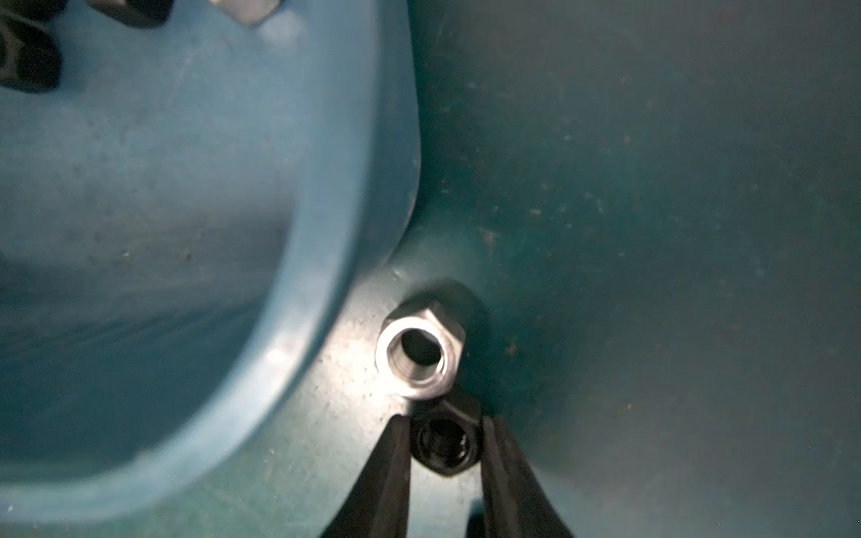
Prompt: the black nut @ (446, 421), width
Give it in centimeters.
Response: approx. 2.0 centimeters

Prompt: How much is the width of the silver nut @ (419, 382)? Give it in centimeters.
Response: approx. 2.3 centimeters

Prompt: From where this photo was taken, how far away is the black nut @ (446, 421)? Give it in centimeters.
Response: approx. 9.1 centimeters

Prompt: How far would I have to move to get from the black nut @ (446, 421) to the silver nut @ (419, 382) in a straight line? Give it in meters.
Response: approx. 0.015 meters

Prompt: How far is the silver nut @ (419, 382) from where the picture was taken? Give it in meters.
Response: approx. 0.088 meters

